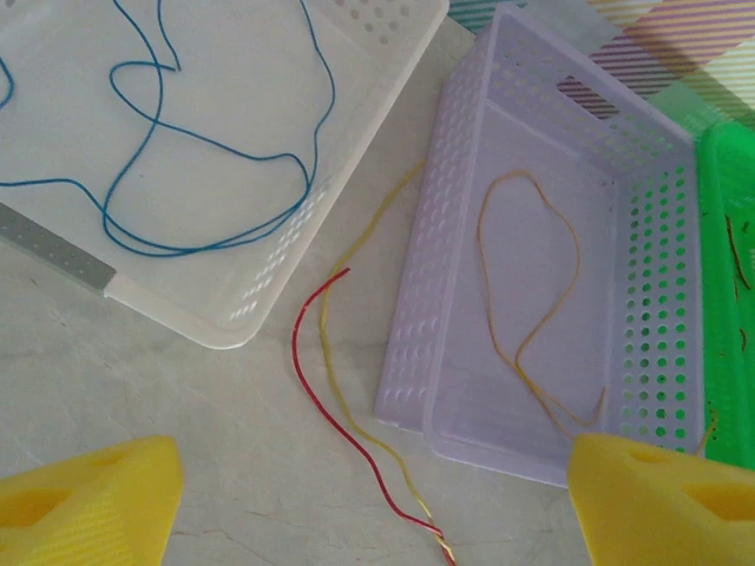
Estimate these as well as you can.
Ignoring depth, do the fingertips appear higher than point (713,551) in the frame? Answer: Yes.
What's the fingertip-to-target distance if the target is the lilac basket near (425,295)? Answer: From the end effector fingertips to the lilac basket near (425,295) it is 0.219 m.
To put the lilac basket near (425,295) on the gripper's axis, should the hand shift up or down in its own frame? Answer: In the gripper's frame, the vertical direction toward the lilac basket near (425,295) is down.
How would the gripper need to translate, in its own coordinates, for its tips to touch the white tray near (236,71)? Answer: Your fingertips get to the white tray near (236,71) if you move the hand 0.095 m left, 0.065 m up and 0.293 m forward.
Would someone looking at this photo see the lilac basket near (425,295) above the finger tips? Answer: Yes.
